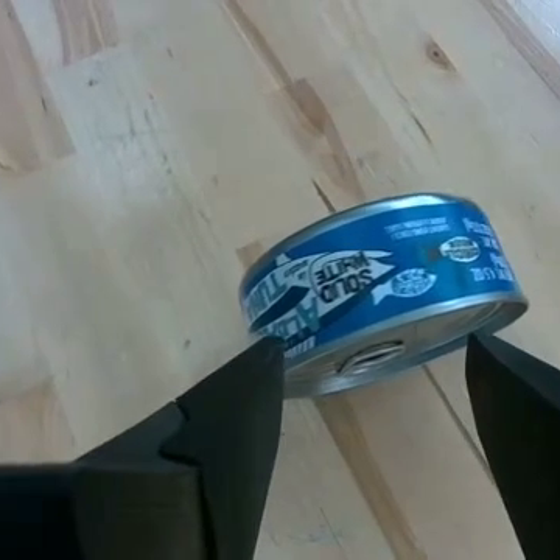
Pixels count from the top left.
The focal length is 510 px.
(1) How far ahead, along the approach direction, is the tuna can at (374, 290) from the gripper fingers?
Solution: 16 millimetres
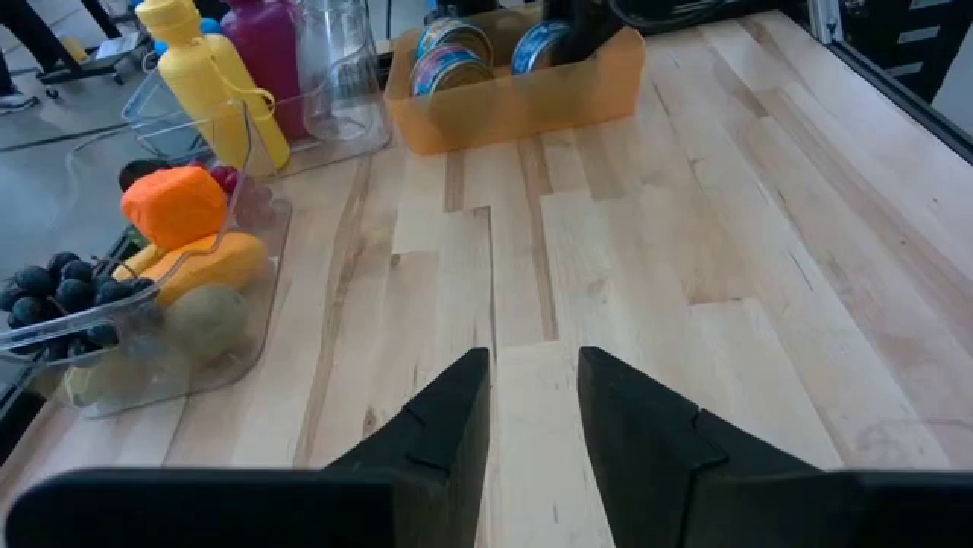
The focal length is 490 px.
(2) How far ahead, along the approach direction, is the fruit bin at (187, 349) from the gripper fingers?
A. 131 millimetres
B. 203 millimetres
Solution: B
